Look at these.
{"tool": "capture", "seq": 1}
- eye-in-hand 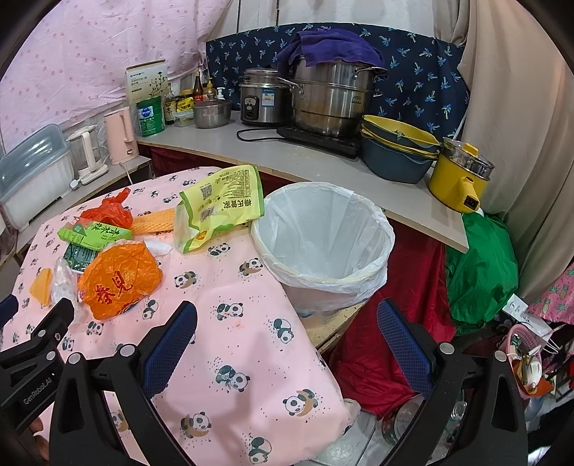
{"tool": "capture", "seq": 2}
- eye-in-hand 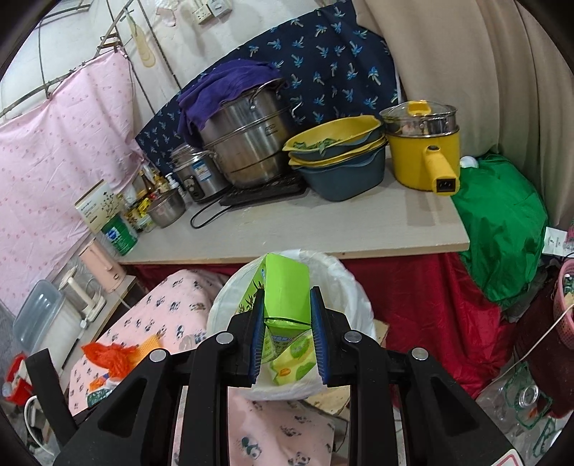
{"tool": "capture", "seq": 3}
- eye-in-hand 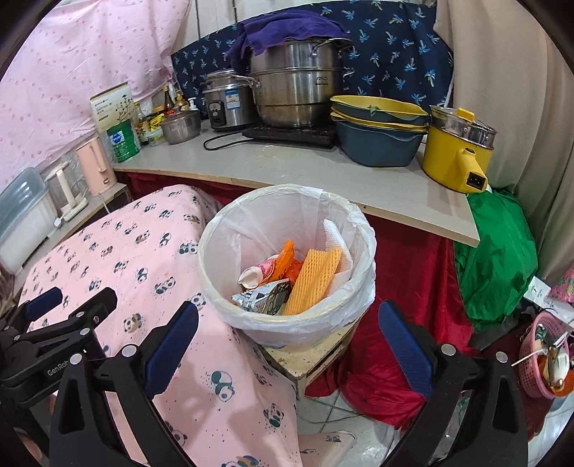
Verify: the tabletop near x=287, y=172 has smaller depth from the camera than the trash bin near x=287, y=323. No
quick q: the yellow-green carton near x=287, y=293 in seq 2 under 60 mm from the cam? No
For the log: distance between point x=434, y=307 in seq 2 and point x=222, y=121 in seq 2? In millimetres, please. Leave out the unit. 698
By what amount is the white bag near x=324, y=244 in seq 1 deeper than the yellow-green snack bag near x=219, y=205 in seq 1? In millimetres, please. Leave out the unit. 219
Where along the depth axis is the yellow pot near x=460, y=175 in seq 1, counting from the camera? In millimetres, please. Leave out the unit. 409
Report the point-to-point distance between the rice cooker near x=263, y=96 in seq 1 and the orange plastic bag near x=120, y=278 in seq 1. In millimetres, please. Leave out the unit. 798
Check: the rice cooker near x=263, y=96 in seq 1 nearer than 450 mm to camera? No
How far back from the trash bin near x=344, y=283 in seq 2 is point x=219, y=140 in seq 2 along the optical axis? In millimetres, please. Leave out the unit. 225
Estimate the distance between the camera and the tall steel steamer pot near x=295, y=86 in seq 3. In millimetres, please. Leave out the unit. 465
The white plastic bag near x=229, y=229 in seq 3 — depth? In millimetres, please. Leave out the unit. 375
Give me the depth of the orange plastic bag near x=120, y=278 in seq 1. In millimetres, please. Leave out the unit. 240
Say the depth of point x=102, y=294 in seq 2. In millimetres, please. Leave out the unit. 753
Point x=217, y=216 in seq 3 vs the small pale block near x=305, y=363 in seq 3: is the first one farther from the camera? No
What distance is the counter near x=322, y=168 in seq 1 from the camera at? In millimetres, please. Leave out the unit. 547
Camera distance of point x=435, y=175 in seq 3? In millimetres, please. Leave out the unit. 395
